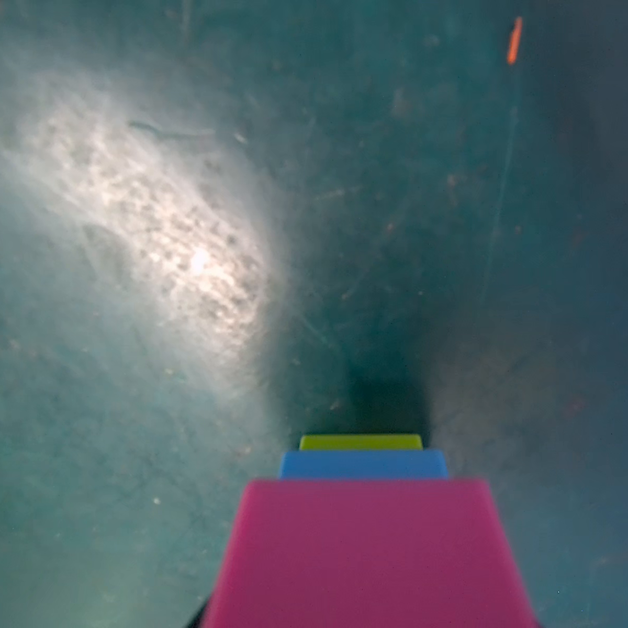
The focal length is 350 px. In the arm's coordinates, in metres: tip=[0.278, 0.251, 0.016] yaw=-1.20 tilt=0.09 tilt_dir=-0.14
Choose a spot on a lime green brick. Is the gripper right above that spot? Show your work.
Lime green brick: at (314, 441)
Spot straight below the gripper: (368, 482)
Error right in the image ≈ -0.014 m
Error up in the image ≈ 0.021 m
Image right, in the arm's axes = (cos(yaw), sin(yaw)) = (cos(-1.20), sin(-1.20)) = (0.362, -0.932)
Image up, in the arm's axes = (-sin(yaw), cos(yaw)) = (0.932, 0.362)
Move = error right × image right + error up × image up = -0.014 × (0.362, -0.932) + 0.021 × (0.932, 0.362) = (0.015, 0.021) m
Target = tip + move = (0.278, 0.251) + (0.015, 0.021) = (0.293, 0.272) m
Length of the move = √(0.015² + 0.021²) = 0.026 m
Lined up (within 0.02 m)? 0.026 ≥ 0.02, so no
